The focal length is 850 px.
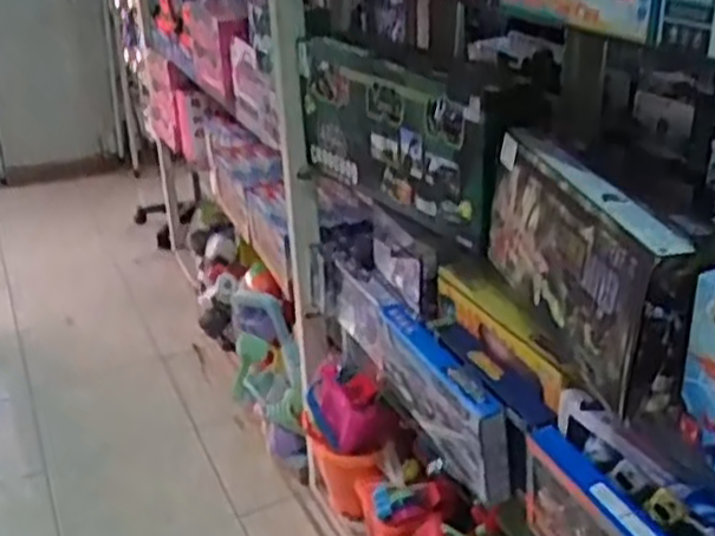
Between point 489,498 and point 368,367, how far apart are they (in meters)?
0.479

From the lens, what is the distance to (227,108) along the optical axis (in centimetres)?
223.2

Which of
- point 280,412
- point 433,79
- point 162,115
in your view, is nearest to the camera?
point 433,79

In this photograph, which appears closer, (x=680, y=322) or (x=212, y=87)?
(x=680, y=322)

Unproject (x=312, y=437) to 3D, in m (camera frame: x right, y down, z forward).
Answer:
(-0.098, 0.371, 1.854)

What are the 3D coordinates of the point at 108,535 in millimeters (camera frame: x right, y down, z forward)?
(-575, 618, 1969)

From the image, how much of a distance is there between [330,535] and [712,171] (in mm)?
1168

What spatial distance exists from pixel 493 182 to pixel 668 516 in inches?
20.22

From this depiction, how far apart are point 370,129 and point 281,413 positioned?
85.6 cm

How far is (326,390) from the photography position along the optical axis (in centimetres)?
174.1

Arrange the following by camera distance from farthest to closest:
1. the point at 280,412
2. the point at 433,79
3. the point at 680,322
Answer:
the point at 280,412 → the point at 433,79 → the point at 680,322

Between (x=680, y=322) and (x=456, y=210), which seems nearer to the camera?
(x=680, y=322)

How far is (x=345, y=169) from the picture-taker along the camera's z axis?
156.2cm

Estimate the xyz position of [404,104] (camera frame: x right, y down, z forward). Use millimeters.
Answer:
(76, -262, 1354)

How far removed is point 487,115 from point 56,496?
150.2 cm

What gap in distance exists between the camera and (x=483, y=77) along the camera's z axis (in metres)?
1.304

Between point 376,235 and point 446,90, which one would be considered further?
point 376,235

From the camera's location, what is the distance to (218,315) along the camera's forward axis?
2519 mm

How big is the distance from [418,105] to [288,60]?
36.6 centimetres

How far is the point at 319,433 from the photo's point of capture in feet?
5.953

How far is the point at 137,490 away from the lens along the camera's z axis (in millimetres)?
2097

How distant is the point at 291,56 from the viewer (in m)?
1.585

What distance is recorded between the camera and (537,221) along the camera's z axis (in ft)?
3.540
